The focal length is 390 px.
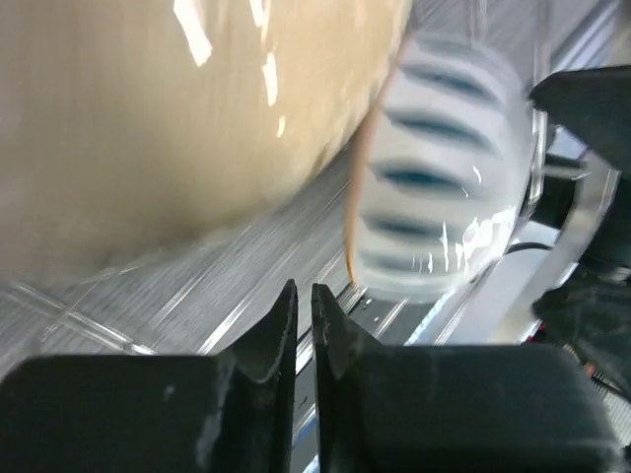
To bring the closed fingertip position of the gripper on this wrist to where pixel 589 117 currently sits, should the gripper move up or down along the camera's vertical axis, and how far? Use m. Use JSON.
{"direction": "up", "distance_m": 0.063}

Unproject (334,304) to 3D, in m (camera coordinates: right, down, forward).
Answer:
(0.005, 0.020, 0.116)

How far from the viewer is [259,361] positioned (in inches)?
2.91

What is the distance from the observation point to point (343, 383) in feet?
0.15

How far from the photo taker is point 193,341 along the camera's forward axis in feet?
0.67

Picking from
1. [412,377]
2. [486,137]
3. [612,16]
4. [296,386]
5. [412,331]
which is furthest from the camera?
[612,16]

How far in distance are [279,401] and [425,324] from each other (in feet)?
1.21

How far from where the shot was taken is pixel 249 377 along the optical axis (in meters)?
0.04

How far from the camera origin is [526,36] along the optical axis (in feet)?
1.03

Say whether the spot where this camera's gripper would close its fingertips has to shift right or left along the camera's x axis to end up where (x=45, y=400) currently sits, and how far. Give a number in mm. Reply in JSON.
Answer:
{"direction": "left", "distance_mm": 19}

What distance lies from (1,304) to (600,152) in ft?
0.76

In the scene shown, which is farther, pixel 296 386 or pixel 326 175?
pixel 296 386

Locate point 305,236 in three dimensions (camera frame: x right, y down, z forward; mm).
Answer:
(-7, -1, 229)

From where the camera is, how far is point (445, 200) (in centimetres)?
13.6

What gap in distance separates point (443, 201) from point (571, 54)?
1.218ft

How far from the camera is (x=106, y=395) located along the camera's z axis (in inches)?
1.25

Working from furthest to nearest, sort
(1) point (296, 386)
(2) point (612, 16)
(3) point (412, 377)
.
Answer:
(2) point (612, 16) → (1) point (296, 386) → (3) point (412, 377)

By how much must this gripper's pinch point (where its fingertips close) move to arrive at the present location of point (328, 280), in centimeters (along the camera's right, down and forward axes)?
(1.2, 1.0, 11.3)

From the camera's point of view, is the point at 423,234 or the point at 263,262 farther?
the point at 263,262

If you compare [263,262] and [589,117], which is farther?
[263,262]

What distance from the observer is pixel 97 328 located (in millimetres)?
164

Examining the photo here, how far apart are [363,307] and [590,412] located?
27.9cm

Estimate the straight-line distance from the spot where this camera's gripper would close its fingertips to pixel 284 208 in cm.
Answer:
7.1

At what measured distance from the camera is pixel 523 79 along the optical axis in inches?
13.25

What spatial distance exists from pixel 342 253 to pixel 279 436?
0.20m

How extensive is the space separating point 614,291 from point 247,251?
0.16 meters

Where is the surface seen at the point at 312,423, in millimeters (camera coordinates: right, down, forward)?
(-4, 153, 319)
